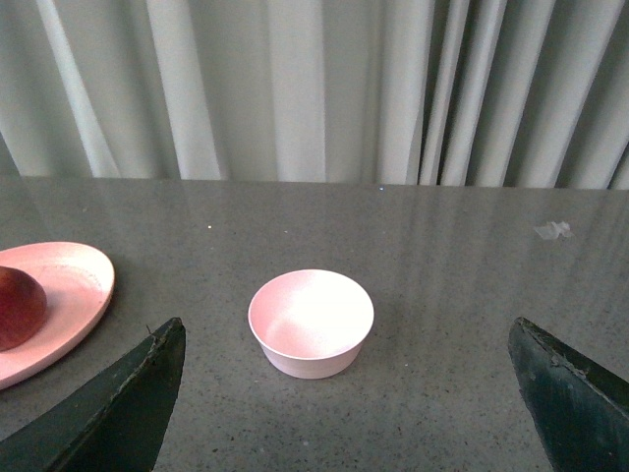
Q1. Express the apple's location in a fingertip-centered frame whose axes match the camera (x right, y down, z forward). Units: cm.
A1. -28.8, 3.0, 27.1

